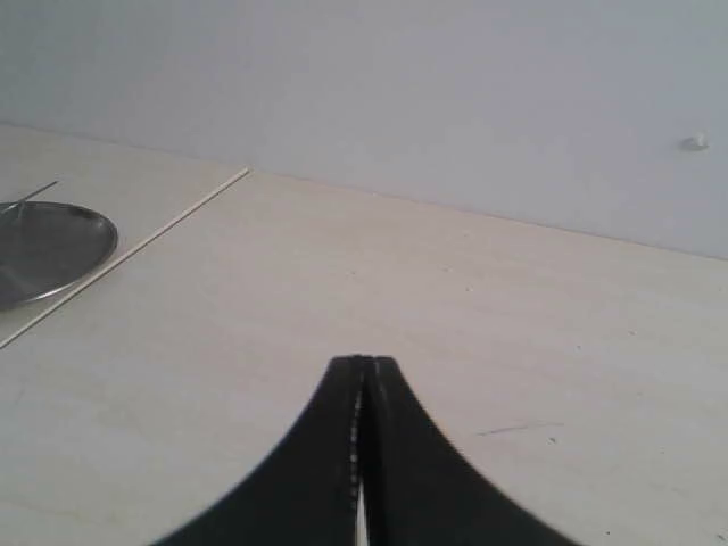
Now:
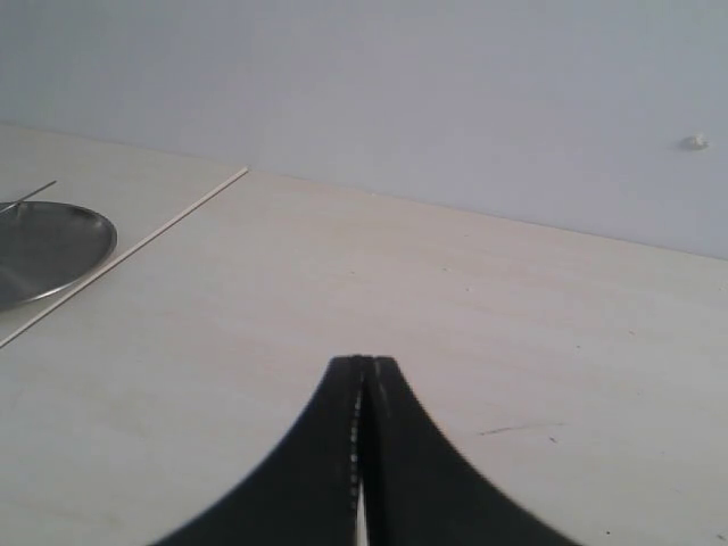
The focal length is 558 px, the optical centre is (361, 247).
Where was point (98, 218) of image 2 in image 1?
[99, 219]
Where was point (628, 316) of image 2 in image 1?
[628, 317]
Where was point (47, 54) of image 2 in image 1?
[48, 54]
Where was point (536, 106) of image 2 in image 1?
[536, 107]
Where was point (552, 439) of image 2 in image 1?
[551, 440]
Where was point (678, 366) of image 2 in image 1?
[678, 367]
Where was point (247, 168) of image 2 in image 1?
[248, 169]
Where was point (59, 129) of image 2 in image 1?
[61, 129]
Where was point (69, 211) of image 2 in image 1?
[71, 211]
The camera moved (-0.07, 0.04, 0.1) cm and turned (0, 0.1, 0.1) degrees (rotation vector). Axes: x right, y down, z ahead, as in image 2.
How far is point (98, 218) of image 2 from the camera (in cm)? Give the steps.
In image 1: (99, 219)
Lens distortion: small
With the camera's turn undone = (99, 219) rotated by (0, -0.1, -0.1) degrees = (98, 219)
Disparity in y = 219 - 218 = 1 px, too small to triangulate
Depth by eye ≈ 53.1 cm
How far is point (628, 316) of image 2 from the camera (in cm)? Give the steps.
In image 1: (628, 317)
Lens distortion: small
With the camera's turn undone = (628, 317) rotated by (0, -0.1, -0.1) degrees = (627, 316)
Disparity in x = 627 - 628 = -1 px, too small to triangulate
Depth by eye ≈ 49.2 cm
